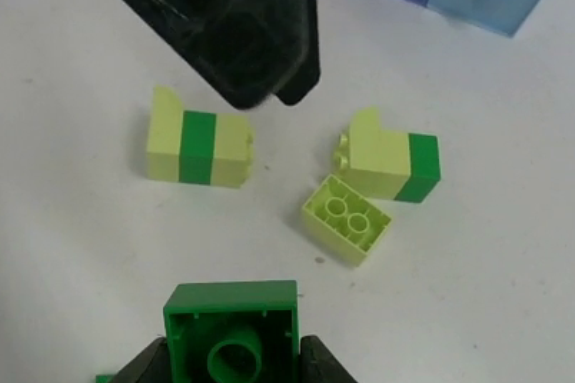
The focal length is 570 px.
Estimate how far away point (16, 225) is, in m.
0.326
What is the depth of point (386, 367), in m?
0.326
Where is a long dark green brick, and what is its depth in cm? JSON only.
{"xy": [196, 140], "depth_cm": 32.7}
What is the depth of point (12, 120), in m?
0.350
